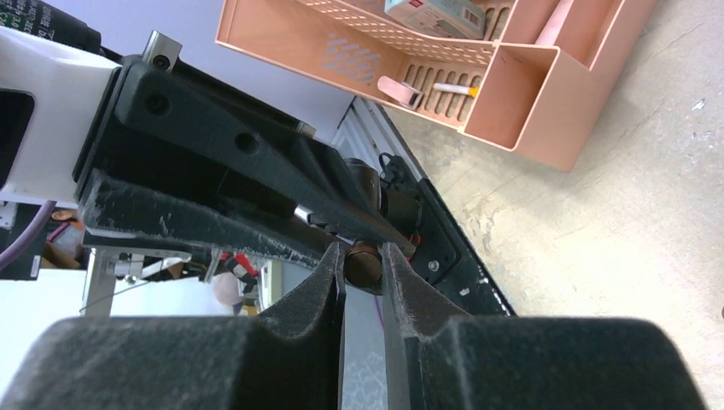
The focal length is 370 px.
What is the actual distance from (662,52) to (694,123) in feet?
0.219

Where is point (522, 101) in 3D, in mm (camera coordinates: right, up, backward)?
(144, 104, -348)

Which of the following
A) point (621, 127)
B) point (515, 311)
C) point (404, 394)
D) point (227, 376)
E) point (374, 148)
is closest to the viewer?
point (227, 376)

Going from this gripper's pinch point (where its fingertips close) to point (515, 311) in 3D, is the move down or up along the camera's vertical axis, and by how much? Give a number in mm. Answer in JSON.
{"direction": "down", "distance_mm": 85}

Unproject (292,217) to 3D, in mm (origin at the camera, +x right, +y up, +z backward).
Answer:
(-37, -3, -181)

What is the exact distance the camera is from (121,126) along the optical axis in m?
0.136

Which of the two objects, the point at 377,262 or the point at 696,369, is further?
the point at 696,369

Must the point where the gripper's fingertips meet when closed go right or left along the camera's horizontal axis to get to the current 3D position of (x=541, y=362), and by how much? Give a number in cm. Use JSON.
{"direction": "right", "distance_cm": 1.6}

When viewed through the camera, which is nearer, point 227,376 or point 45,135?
point 227,376

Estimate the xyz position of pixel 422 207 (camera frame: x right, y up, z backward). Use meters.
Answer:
(0.070, 0.004, -0.489)

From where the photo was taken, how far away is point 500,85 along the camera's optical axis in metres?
0.335

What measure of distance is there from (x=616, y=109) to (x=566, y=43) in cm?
7.2

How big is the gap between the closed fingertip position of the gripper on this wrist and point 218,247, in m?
0.062

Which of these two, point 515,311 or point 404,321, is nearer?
point 404,321

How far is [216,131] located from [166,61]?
0.034 metres

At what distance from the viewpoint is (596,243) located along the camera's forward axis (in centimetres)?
31.6

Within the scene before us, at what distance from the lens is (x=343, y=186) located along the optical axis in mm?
184

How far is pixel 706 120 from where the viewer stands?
26.6 centimetres

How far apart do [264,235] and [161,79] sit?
2.70 inches

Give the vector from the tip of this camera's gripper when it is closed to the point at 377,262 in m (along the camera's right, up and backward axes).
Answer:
(0.005, -0.005, 0.001)

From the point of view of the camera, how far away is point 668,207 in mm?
277

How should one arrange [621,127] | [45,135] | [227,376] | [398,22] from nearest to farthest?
[227,376]
[45,135]
[621,127]
[398,22]

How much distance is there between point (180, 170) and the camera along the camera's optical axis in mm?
154

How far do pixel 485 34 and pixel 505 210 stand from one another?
222 mm

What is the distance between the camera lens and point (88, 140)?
0.461 ft

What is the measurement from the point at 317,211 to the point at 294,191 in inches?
0.47

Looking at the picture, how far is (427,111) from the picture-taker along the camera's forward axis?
1.688 feet
